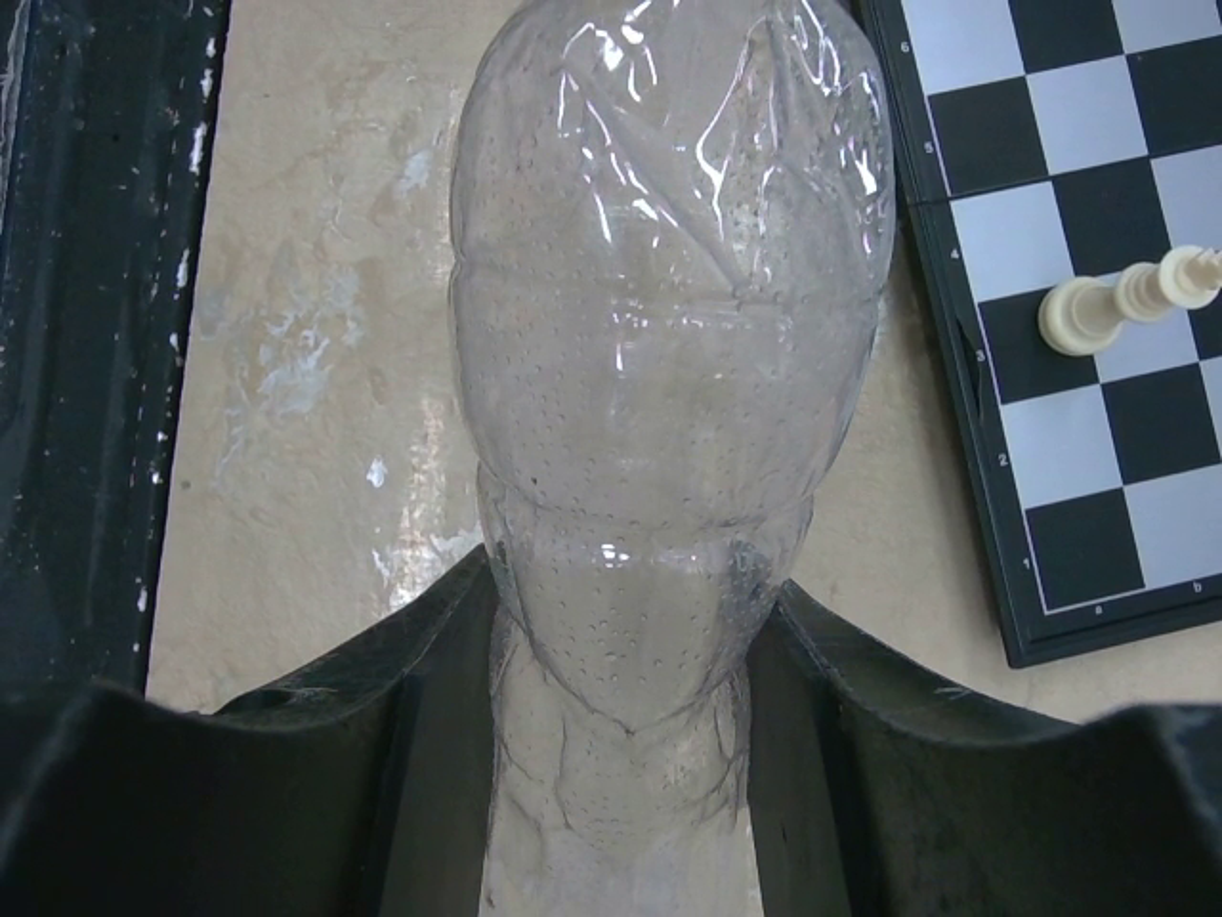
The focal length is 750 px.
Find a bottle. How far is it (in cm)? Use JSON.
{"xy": [673, 199], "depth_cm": 7.7}
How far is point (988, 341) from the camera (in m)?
0.249
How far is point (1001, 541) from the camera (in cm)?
24.7
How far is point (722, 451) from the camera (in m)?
0.083
